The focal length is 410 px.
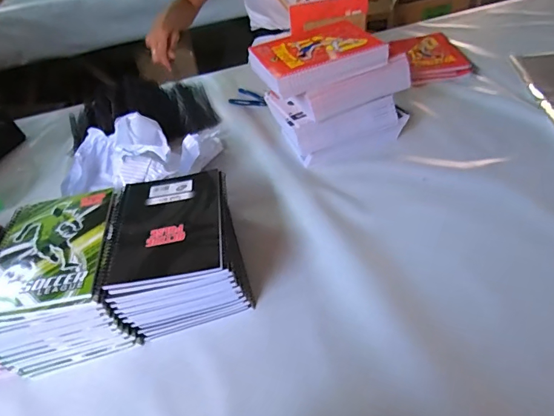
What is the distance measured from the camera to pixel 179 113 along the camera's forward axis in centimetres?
97.5

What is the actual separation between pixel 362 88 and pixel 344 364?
446 millimetres

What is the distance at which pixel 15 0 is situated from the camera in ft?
6.249

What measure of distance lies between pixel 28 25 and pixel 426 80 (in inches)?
72.44

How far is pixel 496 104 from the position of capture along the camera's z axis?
866 mm

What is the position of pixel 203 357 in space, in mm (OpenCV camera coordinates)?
(-96, 193, 524)

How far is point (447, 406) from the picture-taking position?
450 mm

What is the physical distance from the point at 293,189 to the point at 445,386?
1.290ft

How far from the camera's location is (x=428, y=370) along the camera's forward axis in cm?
47.0

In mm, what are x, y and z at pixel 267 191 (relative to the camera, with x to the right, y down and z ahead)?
(-18, -29, 730)

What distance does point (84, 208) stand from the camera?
59.8 cm

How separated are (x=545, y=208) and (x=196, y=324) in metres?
0.541

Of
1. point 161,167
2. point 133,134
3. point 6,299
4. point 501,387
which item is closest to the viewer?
point 501,387

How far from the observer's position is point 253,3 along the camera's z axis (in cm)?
123.1

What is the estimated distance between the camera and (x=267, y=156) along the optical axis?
82.3 cm

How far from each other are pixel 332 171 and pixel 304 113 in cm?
12.2

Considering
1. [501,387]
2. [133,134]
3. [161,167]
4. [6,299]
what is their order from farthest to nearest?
[133,134]
[161,167]
[6,299]
[501,387]

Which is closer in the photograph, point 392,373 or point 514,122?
point 392,373

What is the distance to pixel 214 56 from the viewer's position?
8.292ft

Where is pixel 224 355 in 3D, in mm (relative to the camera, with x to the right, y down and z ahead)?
(-67, 190, 525)

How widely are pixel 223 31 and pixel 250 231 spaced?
2.149m

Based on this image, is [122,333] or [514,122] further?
[514,122]

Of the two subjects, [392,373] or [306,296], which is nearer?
[392,373]
